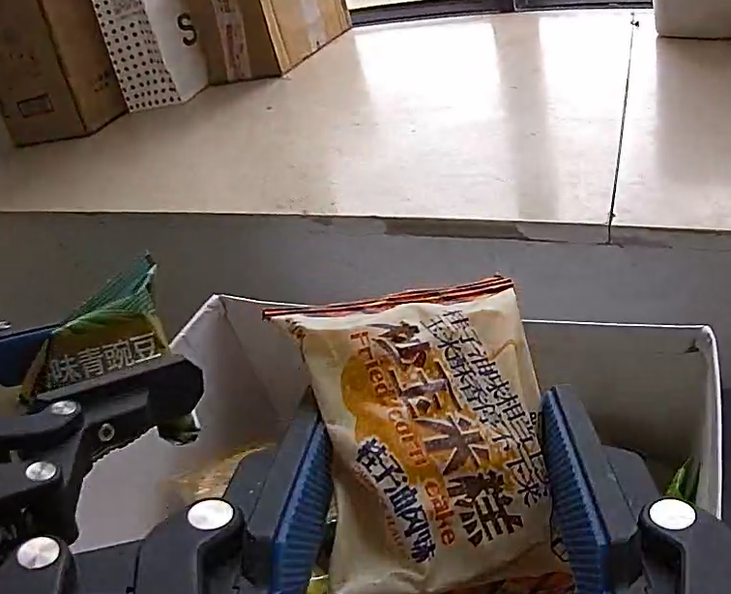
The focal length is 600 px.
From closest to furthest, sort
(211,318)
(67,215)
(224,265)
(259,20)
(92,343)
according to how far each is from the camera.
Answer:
(92,343) → (211,318) → (224,265) → (67,215) → (259,20)

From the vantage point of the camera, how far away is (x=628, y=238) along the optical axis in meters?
0.31

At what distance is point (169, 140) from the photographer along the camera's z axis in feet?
2.02

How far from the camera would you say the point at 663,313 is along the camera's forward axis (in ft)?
1.07

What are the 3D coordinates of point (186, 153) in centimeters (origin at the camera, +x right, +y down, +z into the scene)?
(-18.3, -14.0, 56.8)

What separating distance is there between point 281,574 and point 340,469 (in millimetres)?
36

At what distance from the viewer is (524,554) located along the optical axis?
4.03 inches

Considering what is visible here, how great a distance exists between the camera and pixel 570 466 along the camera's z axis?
0.291 ft

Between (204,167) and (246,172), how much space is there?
0.06m

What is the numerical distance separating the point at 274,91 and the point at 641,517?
0.67 meters

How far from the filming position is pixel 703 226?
0.29 m

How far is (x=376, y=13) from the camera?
2.773 feet

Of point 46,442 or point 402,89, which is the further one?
point 402,89

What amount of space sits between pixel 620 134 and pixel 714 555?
1.278 ft

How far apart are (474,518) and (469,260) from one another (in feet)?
0.90

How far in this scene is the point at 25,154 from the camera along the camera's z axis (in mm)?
781

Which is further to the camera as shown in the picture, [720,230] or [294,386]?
[294,386]

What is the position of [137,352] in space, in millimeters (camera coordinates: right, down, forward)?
(-73, 19, 181)

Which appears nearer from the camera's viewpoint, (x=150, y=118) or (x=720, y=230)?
(x=720, y=230)

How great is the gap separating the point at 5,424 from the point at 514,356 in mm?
123

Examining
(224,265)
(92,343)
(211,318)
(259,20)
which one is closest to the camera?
(92,343)

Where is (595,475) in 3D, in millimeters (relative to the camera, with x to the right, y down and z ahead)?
(34, 28, 83)

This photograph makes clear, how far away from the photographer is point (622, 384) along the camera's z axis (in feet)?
0.92
